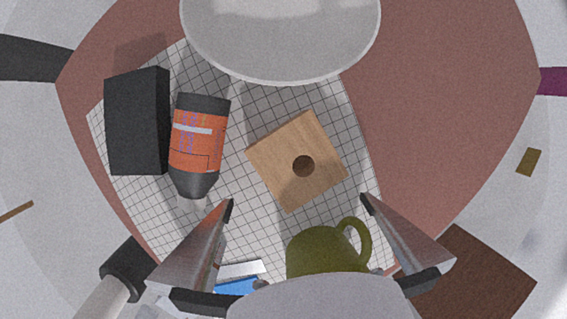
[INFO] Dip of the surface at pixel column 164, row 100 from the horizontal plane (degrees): 90
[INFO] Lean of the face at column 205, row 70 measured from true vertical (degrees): 90
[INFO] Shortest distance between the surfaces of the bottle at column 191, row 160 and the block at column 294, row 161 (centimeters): 2.1
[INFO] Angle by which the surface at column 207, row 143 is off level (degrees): 40
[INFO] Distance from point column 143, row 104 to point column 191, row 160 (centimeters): 8.0
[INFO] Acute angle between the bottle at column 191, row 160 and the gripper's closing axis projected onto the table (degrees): 76
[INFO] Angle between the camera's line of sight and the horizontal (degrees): 78
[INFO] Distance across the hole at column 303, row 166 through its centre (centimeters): 2.0
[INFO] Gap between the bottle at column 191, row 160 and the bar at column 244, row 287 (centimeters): 12.3
